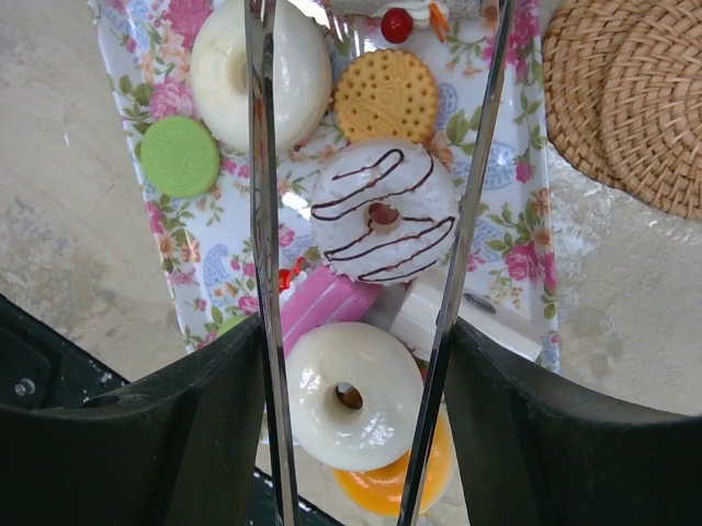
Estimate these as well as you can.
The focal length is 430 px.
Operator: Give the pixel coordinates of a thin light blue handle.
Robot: Thin light blue handle not visible.
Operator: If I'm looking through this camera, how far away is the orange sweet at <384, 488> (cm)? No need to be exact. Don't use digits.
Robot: Twenty-one centimetres.
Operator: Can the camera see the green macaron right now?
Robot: Yes.
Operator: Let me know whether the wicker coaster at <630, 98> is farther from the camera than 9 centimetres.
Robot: Yes.
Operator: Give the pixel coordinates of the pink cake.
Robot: <324, 307>
